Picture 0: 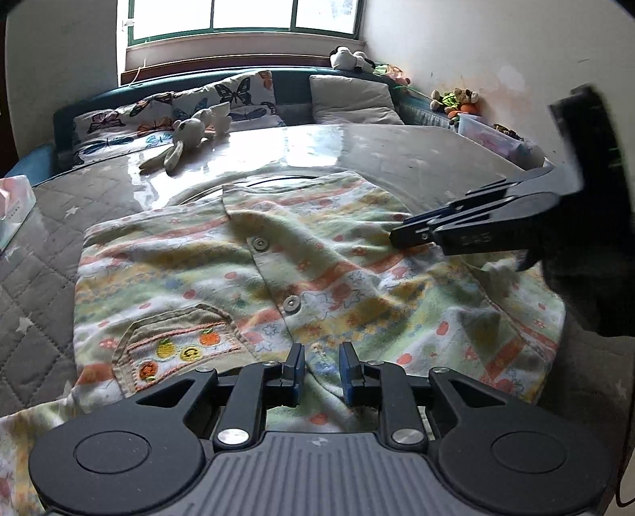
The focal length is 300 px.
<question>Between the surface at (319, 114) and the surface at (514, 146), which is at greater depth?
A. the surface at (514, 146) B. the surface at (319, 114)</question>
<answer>B</answer>
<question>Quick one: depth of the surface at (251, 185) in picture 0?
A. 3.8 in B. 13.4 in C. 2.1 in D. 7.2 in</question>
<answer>B</answer>
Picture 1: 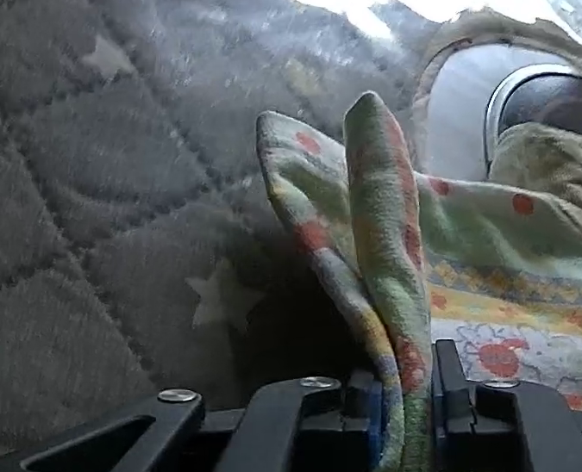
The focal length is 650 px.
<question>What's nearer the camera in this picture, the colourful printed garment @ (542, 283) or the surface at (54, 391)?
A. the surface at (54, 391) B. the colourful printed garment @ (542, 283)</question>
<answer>A</answer>
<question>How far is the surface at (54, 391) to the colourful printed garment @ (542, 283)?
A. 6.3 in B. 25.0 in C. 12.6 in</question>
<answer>A</answer>
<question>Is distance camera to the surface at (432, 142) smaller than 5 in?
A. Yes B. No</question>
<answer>B</answer>
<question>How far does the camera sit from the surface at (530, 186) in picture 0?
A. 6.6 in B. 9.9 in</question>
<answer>A</answer>
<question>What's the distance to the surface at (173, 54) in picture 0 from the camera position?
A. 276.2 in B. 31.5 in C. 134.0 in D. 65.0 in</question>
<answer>D</answer>
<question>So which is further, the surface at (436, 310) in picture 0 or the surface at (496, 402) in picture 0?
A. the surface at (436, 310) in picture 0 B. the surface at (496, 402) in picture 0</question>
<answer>A</answer>
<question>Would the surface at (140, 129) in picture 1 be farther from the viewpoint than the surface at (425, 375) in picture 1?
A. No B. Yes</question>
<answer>B</answer>
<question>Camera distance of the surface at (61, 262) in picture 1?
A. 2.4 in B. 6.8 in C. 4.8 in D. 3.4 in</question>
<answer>B</answer>
